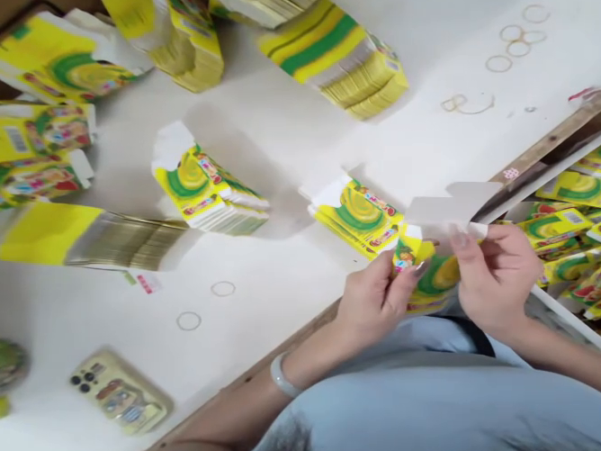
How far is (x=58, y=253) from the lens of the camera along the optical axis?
17.03 inches

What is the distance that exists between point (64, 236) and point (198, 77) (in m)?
0.329

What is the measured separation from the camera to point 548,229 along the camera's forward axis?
0.368 metres

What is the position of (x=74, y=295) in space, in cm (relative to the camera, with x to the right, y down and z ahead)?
(-32.4, 14.2, 50.9)

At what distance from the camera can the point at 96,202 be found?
511mm

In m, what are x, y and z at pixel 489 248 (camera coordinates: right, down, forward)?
(0.151, 0.023, 0.200)

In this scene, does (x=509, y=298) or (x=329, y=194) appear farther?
(x=329, y=194)

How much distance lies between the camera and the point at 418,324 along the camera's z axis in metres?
0.334

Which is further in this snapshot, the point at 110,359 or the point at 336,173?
the point at 110,359

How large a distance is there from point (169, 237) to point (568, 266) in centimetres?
58.6

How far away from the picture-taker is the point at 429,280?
0.222 meters

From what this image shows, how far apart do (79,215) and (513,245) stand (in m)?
0.487

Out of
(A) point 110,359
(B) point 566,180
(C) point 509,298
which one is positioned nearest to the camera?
(C) point 509,298

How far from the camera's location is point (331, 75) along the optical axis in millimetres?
369

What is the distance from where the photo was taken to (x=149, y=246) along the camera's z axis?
44.3cm

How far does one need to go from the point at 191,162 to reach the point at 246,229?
0.125 meters

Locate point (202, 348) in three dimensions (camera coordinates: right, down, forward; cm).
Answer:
(-13.2, 23.3, 43.7)

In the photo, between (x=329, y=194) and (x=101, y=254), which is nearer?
(x=329, y=194)

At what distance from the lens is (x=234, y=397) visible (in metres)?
0.292

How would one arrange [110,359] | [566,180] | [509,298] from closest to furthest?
[509,298] < [566,180] < [110,359]

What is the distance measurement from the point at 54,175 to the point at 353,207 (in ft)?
1.306

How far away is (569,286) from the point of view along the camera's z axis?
1.171ft

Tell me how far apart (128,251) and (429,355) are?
420 mm
